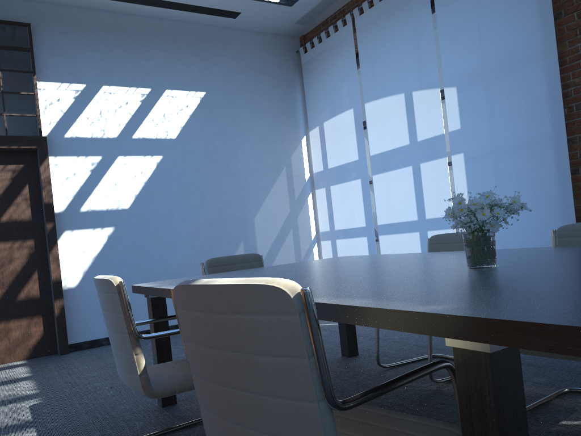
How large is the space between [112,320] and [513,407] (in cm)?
183

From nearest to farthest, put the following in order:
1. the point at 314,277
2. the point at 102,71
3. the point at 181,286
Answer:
1. the point at 181,286
2. the point at 314,277
3. the point at 102,71

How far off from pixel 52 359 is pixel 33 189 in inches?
74.3

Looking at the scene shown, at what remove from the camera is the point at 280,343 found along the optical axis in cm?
107

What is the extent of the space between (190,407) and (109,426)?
1.62 ft

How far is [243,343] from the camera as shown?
115 cm

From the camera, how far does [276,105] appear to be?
23.8 feet

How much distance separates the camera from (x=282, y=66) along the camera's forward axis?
736 cm

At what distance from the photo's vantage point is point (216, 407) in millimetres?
1310

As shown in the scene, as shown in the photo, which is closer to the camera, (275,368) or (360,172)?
(275,368)

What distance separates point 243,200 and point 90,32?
2758mm

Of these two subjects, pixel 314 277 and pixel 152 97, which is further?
pixel 152 97

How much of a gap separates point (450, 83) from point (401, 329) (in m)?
4.60

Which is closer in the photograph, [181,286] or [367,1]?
[181,286]

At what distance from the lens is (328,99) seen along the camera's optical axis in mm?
6944

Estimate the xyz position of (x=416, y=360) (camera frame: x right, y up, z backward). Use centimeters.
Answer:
(93, -90, -372)

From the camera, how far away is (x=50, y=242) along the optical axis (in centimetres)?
556

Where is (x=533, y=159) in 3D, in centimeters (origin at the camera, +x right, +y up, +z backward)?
(215, 70, -446)

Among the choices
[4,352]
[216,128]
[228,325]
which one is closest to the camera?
[228,325]

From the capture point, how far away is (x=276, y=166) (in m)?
7.21

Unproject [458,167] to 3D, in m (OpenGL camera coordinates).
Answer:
(1.73, 0.72, -5.16)

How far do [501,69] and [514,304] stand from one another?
4226 millimetres

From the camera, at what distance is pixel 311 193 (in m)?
7.49
